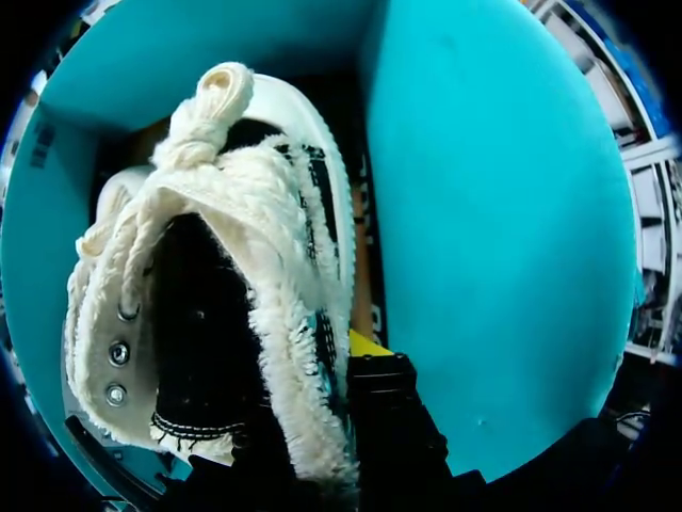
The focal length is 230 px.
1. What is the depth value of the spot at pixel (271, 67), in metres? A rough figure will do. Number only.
0.14
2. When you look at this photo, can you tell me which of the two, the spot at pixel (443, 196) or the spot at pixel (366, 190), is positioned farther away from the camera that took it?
spot at pixel (366, 190)
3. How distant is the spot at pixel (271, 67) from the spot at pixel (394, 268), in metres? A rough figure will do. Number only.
0.19
